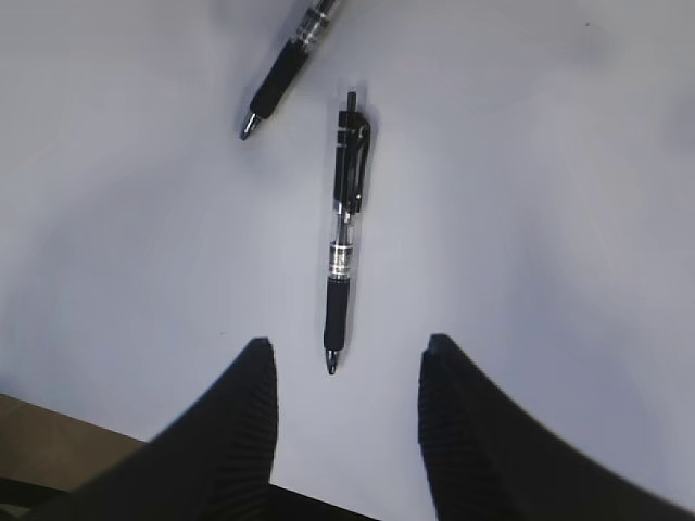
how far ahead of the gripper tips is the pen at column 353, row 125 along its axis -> 15.3 cm.
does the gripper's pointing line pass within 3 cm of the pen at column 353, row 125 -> Yes.
